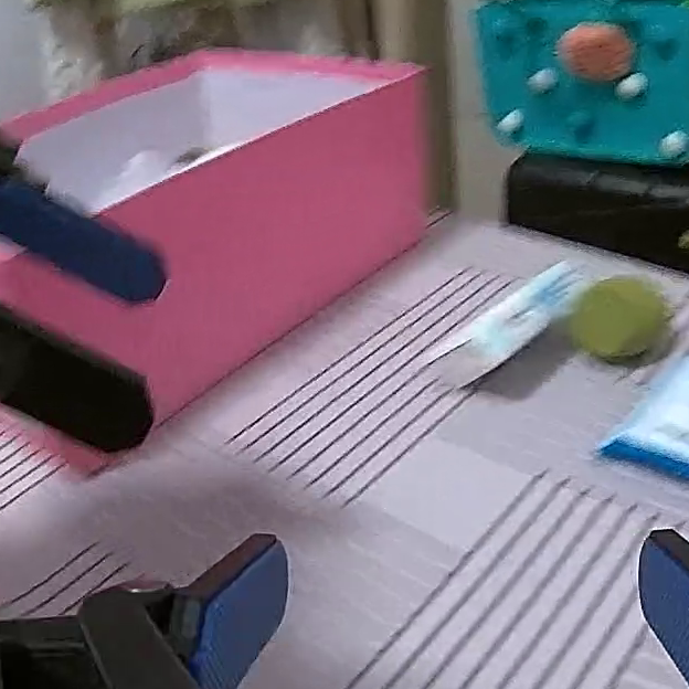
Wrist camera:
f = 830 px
Query: For the quickest grab of the green ball, should the gripper parked at the right or left edge of the picture be used?
Result: Right.
Query: Pulling the small white packet at [517, 329] to centre it in the picture: is the leading edge its left or right side?
Result: Left.
Query: With the camera held level facing south, which way from centre lies the green ball, east or west?
Result: West.
